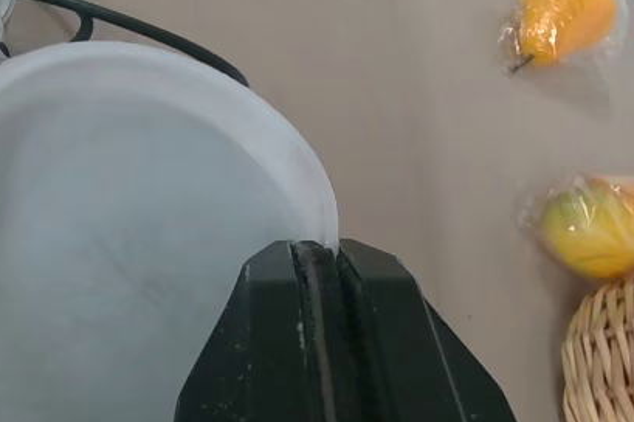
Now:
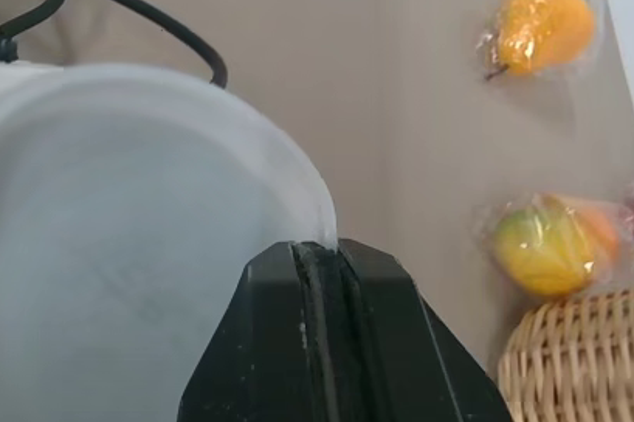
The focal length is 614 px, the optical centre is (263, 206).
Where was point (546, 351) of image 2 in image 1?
[609, 332]
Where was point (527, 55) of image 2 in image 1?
[551, 42]
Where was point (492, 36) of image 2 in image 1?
[513, 28]
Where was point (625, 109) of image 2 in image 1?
out of view
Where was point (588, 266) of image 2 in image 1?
out of view
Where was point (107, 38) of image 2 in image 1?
hidden
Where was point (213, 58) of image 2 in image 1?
[235, 72]
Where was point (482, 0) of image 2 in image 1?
out of view
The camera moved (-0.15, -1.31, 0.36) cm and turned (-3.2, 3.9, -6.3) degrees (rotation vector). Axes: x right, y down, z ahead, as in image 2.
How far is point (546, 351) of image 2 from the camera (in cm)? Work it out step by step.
In image 1: (609, 332)
Lens distortion: small
Without the rotation = (609, 332) rotated by (3.2, -3.9, 6.3) degrees = (539, 326)
Disparity in y = 326 − 351 = -25 px
Pixels from centre = 326 − 206 = 120 px
Depth = (focal length × move down − pixels from centre × move ahead) / disparity = (614 × (-1.31) − 120 × 0.36) / (-25) = (-804.34 − 43.2) / (-25) = -847.54 / (-25) = 33.9 cm
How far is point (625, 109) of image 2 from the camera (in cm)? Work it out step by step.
In image 1: out of view, so can't triangulate
Depth by eye ≈ 64.0 cm
